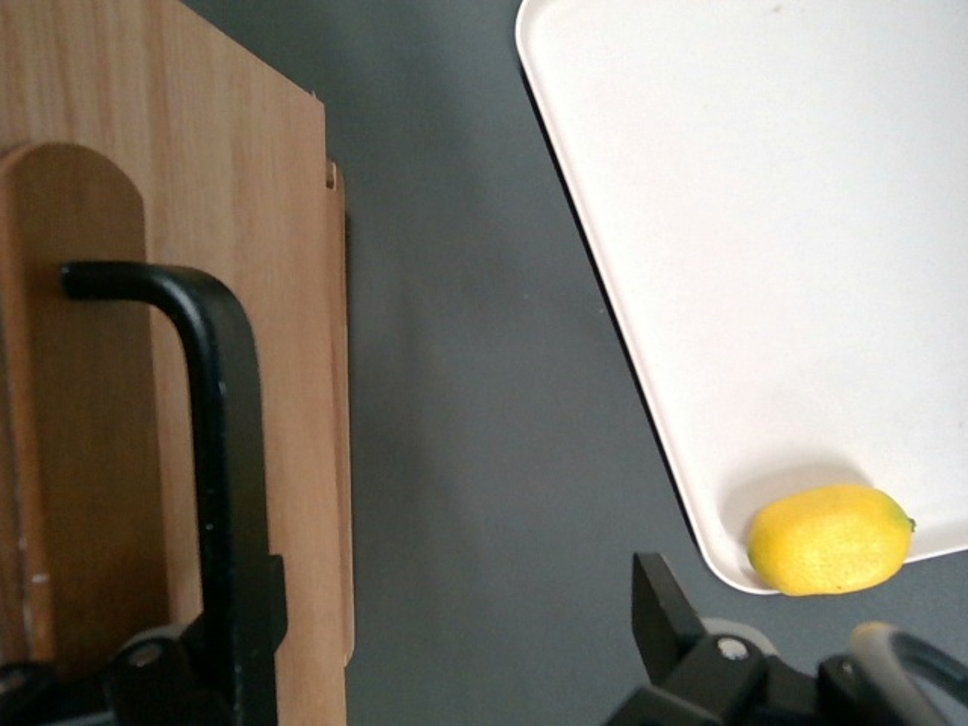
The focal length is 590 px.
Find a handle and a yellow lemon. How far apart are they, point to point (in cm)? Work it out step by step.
Handle: pixel (244, 593), depth ~ 10.9 cm
Yellow lemon: pixel (838, 537), depth ~ 29.9 cm
Difference across the image ~ 23.1 cm
Depth difference = 29.9 - 10.9 = 19.0 cm
Straight-line distance = sqrt(difference across the image**2 + depth difference**2) = sqrt(23.1**2 + 19.0**2) = 29.9 cm
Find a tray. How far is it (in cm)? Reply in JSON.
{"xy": [761, 152], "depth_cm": 32.4}
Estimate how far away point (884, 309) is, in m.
0.321
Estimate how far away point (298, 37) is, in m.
0.375
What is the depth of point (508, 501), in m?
0.383
